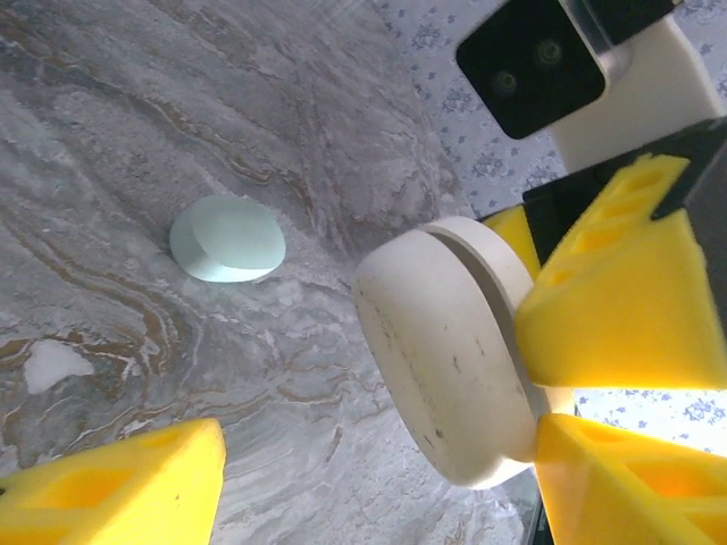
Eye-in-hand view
Tell me how far it is between point 404,432 and point 573,523. Use inches. A rough figure will do. Just the number. 10
What's the range from the camera to point 324,271? Use inches. A rough figure will do. Just the number. 12
how far is point 41,315 from point 211,94 in real life
Use inches. A rough figure will do. Just the number. 7
Range to point 573,523? Use inches. A rough figure will do. Just the number. 3
